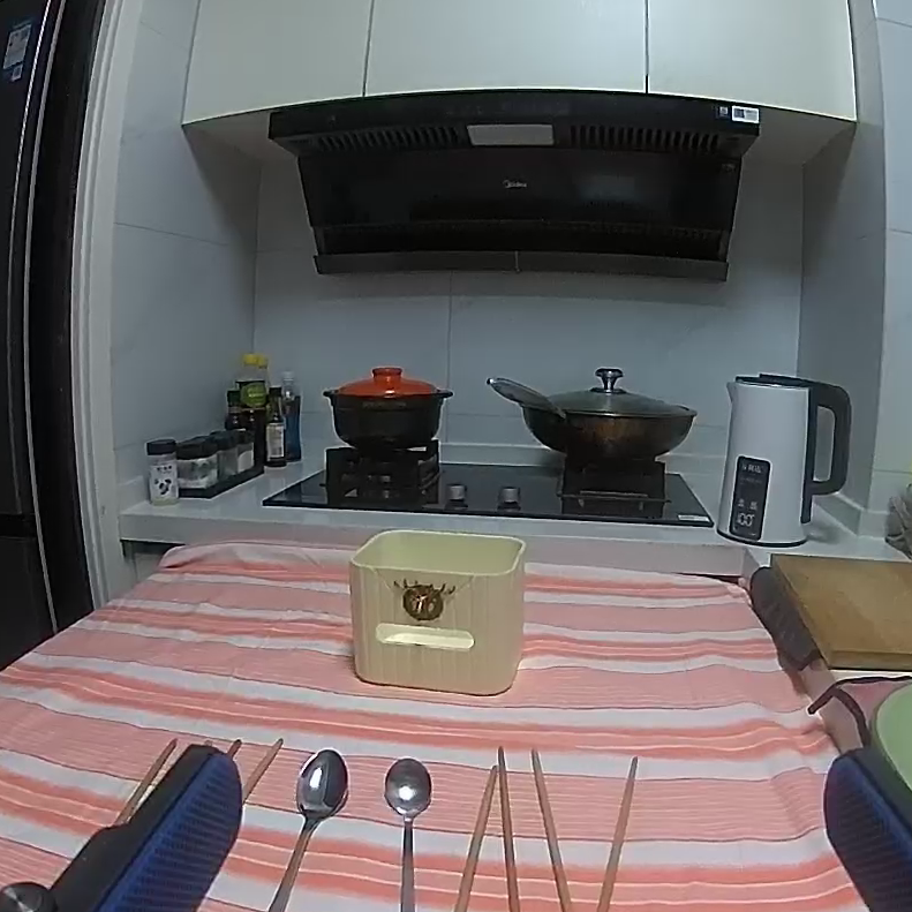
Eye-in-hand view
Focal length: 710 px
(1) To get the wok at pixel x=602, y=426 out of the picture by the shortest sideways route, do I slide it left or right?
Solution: Right.
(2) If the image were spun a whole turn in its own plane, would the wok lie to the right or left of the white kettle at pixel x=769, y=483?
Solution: Left.
